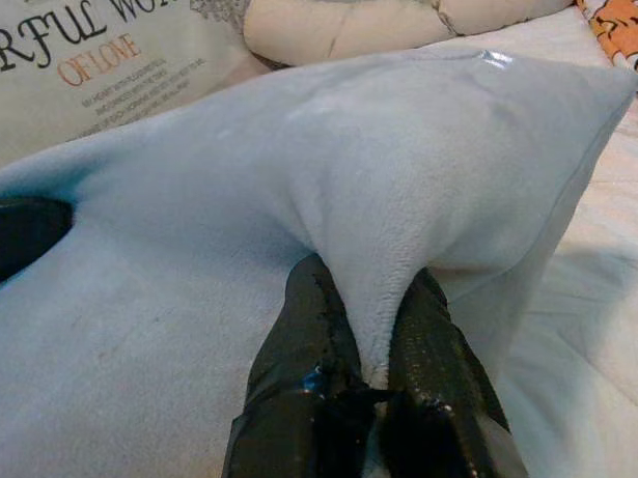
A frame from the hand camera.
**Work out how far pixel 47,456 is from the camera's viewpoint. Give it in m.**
0.082 m

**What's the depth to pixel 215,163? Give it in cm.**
12.2 cm

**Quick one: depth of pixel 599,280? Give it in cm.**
30.7 cm

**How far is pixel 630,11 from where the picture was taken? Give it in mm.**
671 mm

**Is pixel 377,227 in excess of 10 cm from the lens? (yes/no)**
no

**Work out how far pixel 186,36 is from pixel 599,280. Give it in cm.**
89.4 cm

